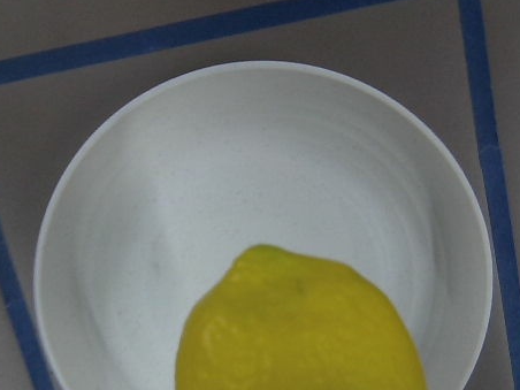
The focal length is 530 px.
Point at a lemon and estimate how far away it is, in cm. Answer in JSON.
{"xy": [301, 388], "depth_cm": 11.8}
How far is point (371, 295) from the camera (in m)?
0.14
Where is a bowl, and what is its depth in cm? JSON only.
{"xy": [235, 157], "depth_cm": 23.9}
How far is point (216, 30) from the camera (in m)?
0.23
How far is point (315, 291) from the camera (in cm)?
12.7
